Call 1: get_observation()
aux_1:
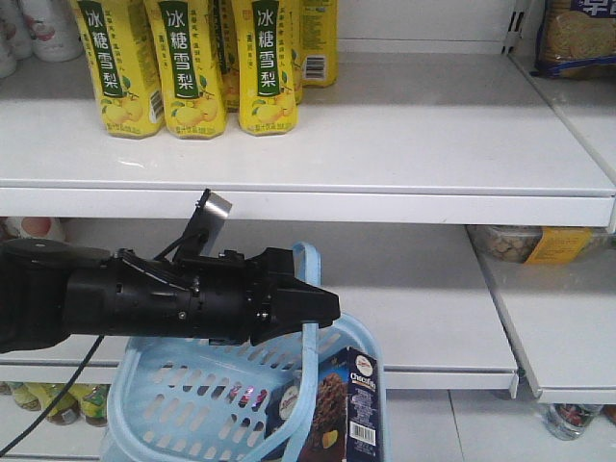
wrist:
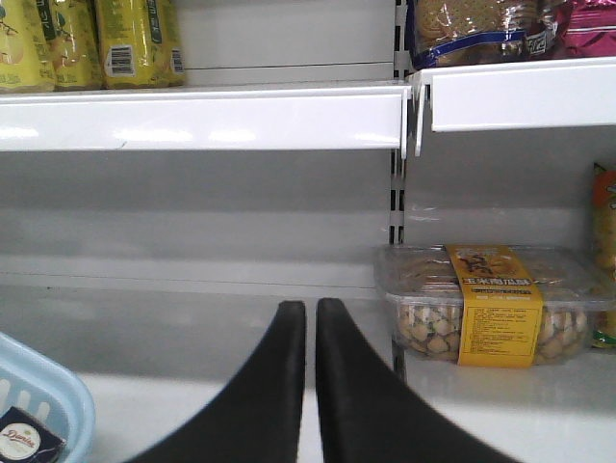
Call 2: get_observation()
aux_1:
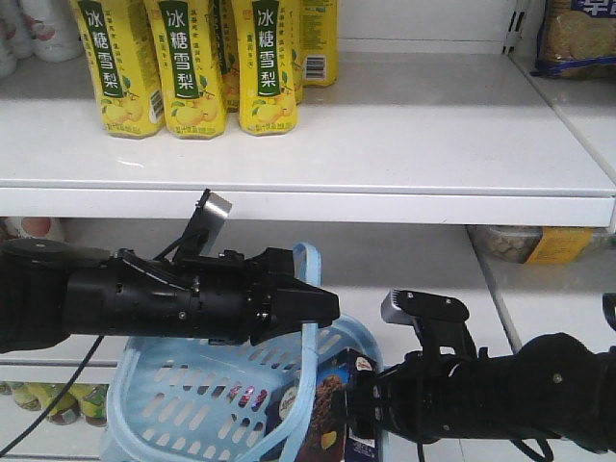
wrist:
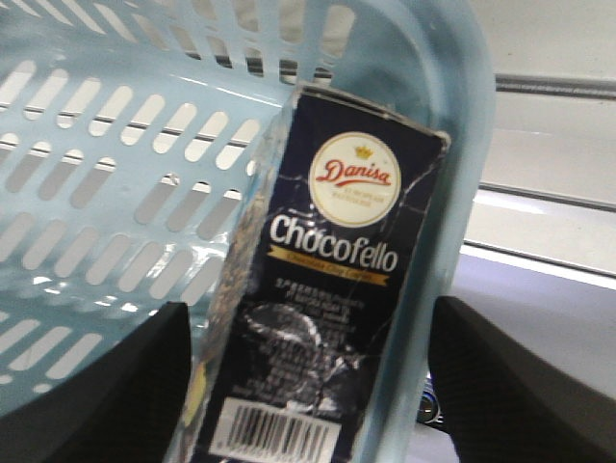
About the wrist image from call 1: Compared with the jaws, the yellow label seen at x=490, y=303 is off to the right.
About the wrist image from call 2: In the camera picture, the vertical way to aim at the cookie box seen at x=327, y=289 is up.
